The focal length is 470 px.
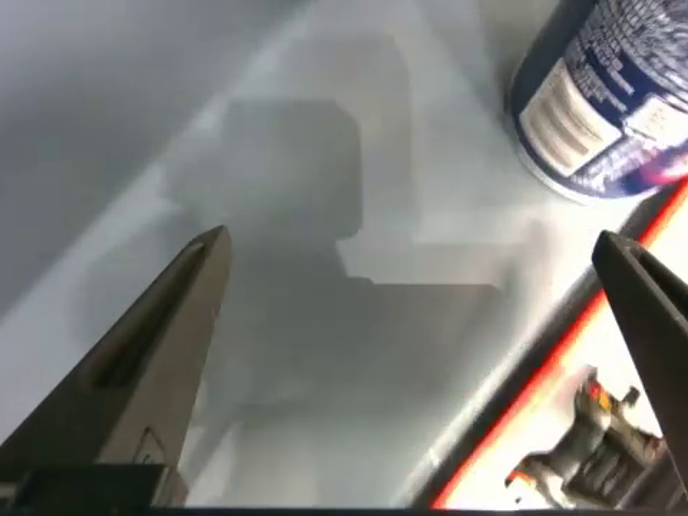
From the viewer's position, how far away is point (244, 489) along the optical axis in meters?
0.155

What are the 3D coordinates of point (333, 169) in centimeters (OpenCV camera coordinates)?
(-0.4, -3.1, 17.1)

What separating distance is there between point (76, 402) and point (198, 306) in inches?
1.35

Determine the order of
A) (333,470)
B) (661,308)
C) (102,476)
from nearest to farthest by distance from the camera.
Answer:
1. (102,476)
2. (661,308)
3. (333,470)

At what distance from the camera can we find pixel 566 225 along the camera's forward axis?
161 mm

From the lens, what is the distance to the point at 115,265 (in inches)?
6.72

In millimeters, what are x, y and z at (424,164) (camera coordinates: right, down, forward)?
(29, -33, 168)

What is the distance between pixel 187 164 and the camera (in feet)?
0.574

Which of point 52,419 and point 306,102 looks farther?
point 306,102

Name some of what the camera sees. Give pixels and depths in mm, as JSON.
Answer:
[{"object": "blue chip can", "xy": [652, 93], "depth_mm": 97}]

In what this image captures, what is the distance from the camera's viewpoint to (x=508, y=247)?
0.161m

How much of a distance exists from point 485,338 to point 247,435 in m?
0.085

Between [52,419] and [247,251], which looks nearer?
[52,419]

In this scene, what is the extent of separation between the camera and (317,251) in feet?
0.546

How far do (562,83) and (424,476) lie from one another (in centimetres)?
12.5

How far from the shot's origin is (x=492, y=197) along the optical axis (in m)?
0.164

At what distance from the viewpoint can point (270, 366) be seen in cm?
16.1

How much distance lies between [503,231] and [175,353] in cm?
11.4
